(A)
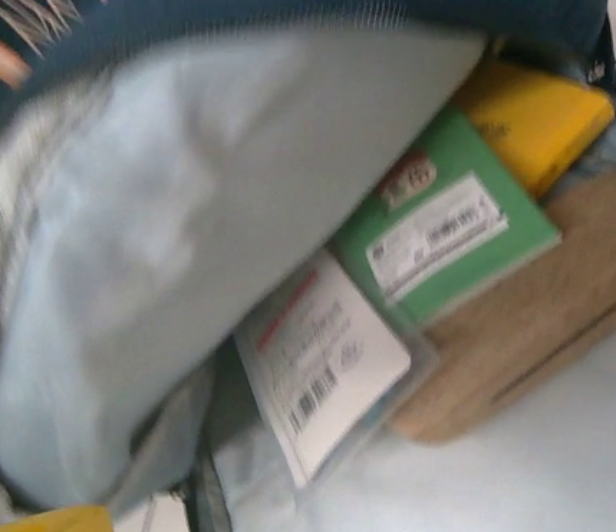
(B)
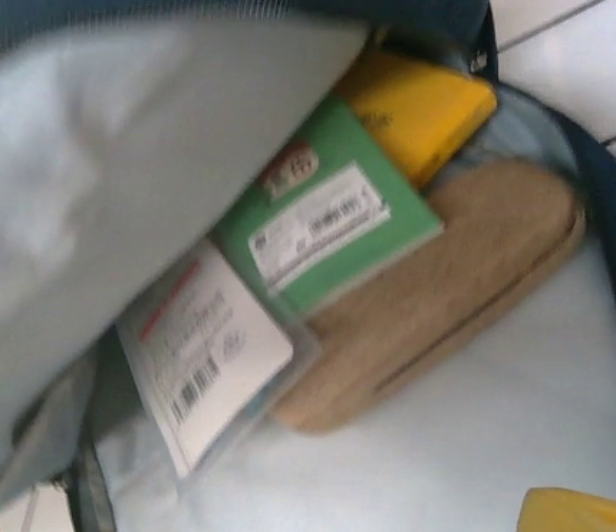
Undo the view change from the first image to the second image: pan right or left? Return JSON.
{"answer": "left"}
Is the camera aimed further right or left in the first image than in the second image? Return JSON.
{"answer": "left"}
